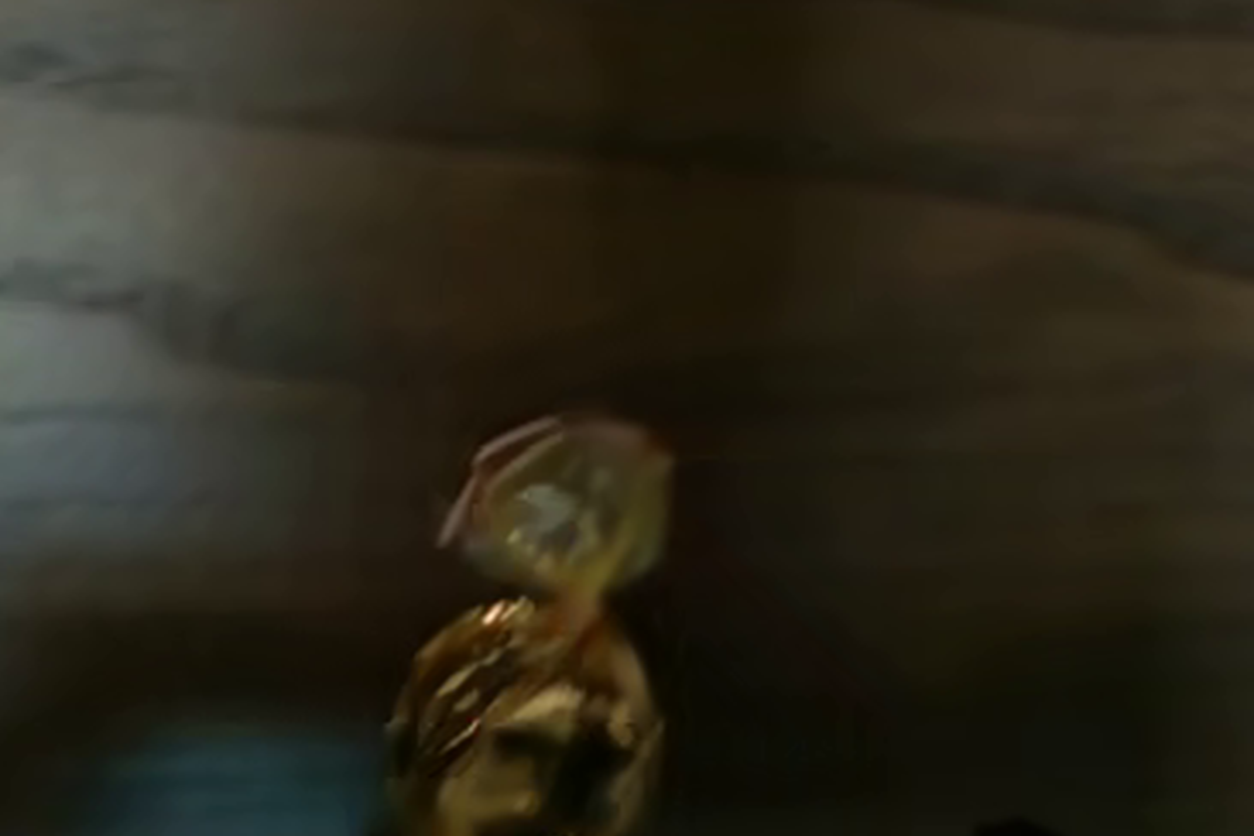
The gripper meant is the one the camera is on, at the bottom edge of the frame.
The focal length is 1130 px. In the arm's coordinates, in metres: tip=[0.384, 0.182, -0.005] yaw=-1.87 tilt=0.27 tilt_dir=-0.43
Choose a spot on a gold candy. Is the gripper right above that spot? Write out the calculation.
Gold candy: pixel (525, 704)
Going straight down, the gripper lands at: (469, 810)
Gap right in the image ≈ 0.005 m
Gap up in the image ≈ 0.010 m
Image right, in the arm's axes = (cos(yaw), sin(yaw)) = (cos(-1.87), sin(-1.87)) = (-0.295, -0.956)
Image up, in the arm's axes = (-sin(yaw), cos(yaw)) = (0.956, -0.295)
Move = gap right × image right + gap up × image up = 0.005 × (-0.295, -0.956) + 0.010 × (0.956, -0.295) = (0.008, -0.008) m
Target = tip + move = (0.384, 0.182) + (0.008, -0.008) = (0.392, 0.174) m
Distance to move = √(0.008² + (-0.008)²) = 0.011 m
Lined up (within 0.02 m)? 0.011 < 0.02, so yes
